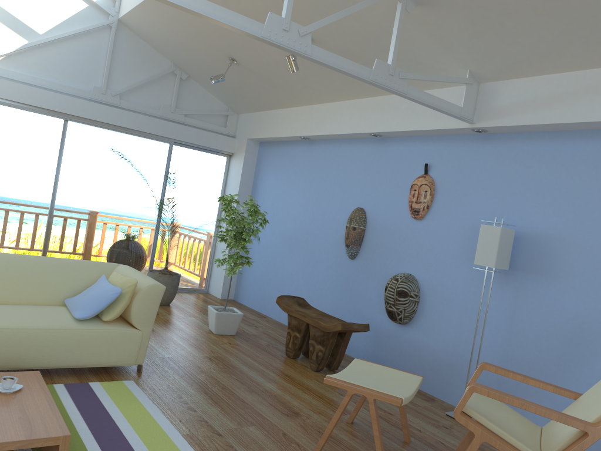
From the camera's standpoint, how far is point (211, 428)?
9.77ft

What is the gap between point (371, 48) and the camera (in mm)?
4346

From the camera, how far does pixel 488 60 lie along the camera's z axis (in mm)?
3803

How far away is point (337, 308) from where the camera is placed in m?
5.42

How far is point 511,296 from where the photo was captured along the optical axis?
3868 millimetres

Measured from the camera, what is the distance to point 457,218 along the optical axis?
435 cm

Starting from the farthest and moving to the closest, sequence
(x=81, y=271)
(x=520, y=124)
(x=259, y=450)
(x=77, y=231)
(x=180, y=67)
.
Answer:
(x=180, y=67) → (x=77, y=231) → (x=81, y=271) → (x=520, y=124) → (x=259, y=450)

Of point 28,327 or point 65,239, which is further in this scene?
point 65,239

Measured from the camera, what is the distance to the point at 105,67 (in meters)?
6.23

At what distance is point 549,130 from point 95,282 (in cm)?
359

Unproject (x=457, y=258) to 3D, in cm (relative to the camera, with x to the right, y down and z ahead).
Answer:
(130, 27, 430)

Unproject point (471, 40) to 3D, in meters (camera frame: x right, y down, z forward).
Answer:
(1.21, -1.31, 3.69)

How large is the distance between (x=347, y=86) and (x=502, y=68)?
1680mm

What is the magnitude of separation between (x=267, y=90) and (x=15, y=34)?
2.80m

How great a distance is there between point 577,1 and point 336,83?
8.31ft

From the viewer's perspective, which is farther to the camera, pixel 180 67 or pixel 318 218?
pixel 180 67

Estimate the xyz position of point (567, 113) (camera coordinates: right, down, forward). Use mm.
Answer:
(1795, -751, 3495)

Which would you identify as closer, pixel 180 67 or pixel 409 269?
pixel 409 269

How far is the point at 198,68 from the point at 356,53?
8.77ft

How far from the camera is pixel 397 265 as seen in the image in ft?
15.8

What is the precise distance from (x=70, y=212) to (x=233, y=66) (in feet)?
8.49

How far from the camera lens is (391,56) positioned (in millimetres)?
3532

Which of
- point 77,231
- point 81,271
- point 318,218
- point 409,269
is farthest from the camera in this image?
point 77,231
